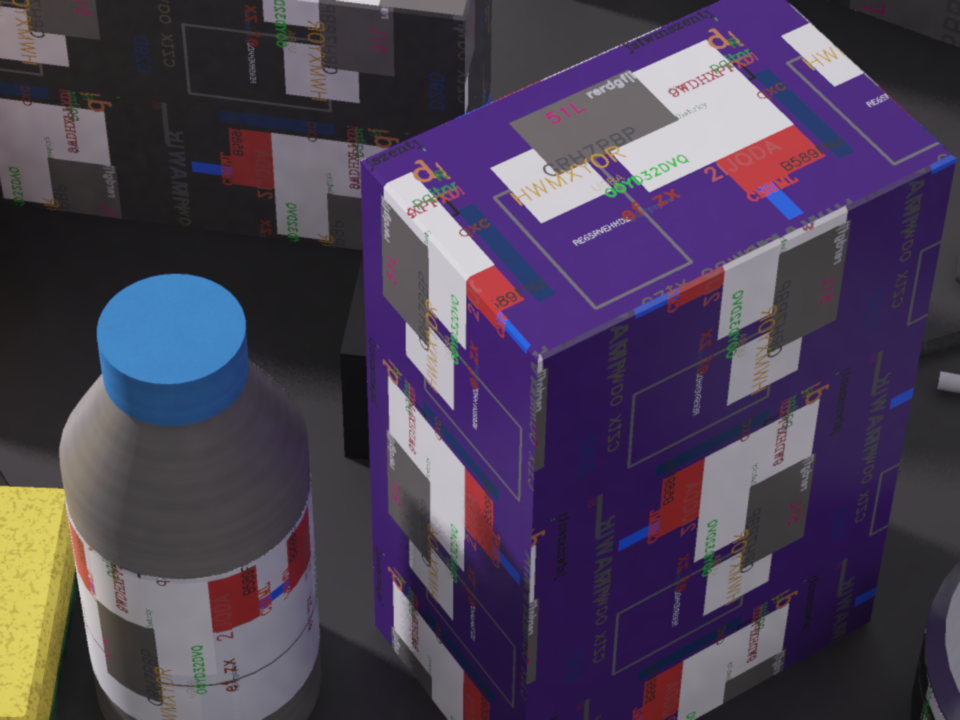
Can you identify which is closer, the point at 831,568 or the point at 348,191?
the point at 831,568

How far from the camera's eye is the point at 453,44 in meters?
0.699

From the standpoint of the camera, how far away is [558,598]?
1.933ft

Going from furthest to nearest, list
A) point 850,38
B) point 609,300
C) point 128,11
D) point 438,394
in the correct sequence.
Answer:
point 850,38, point 128,11, point 438,394, point 609,300

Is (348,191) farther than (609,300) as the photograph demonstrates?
Yes

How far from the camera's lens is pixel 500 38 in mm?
816

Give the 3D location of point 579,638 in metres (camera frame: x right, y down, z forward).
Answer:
(0.021, 0.059, 0.605)

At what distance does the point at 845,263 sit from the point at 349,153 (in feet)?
0.656

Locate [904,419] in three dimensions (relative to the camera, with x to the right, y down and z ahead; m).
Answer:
(0.093, 0.013, 0.623)

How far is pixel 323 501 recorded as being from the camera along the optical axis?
704mm

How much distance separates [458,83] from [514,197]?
0.158 meters

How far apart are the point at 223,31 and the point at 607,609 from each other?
19.3cm

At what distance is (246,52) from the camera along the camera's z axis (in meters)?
0.713

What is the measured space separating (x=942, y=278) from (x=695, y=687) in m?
0.160

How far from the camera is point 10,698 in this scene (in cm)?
63.5

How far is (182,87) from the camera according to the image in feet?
2.381

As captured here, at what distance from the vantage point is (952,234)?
766mm
